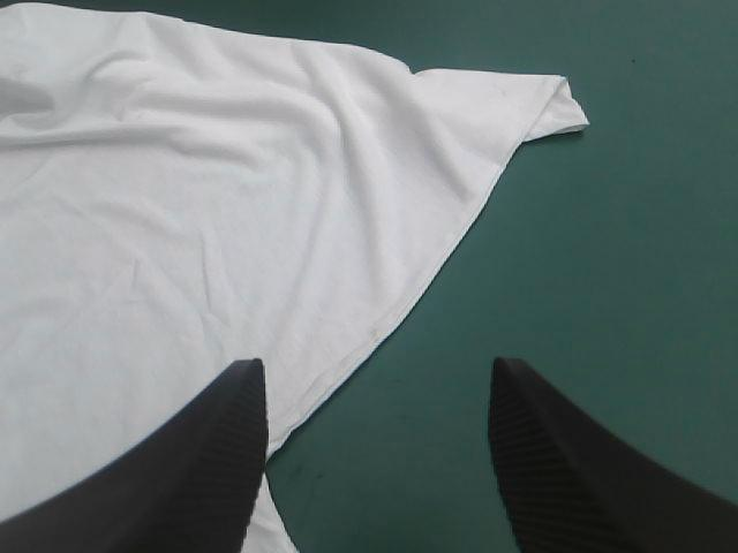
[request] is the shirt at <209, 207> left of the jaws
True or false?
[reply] True
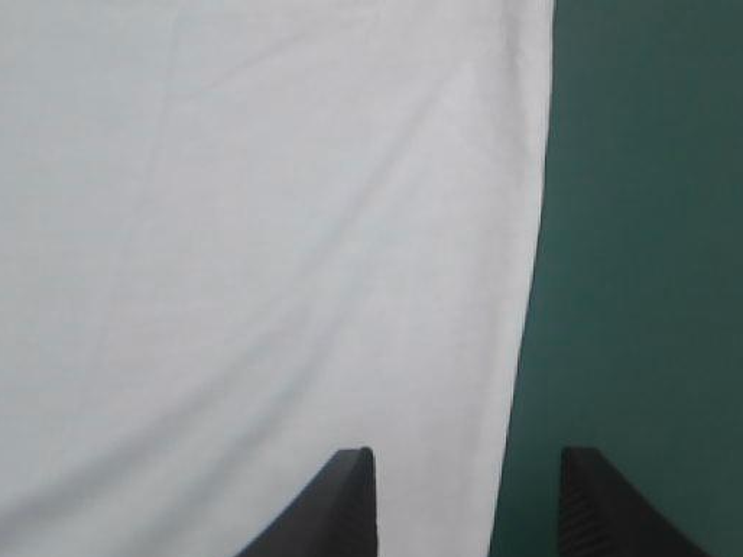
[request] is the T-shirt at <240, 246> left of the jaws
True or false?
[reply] True
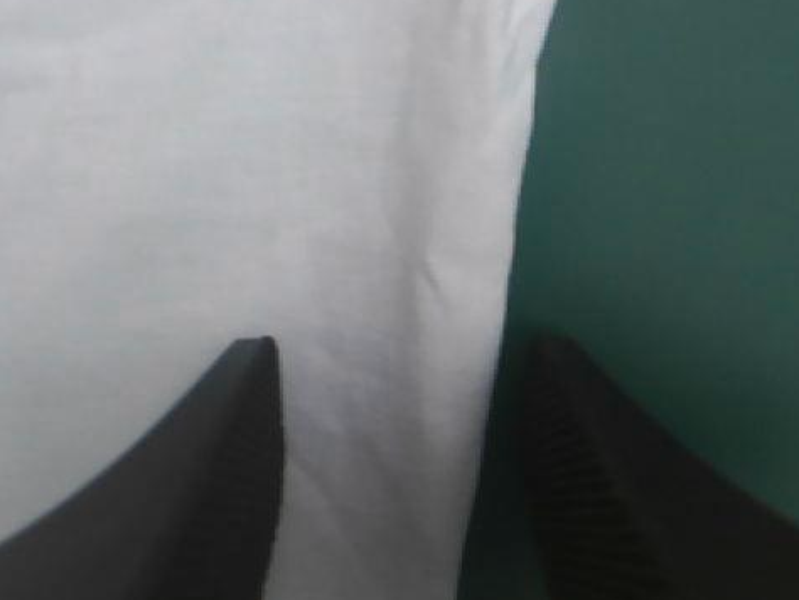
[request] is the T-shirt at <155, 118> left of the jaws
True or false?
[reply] True
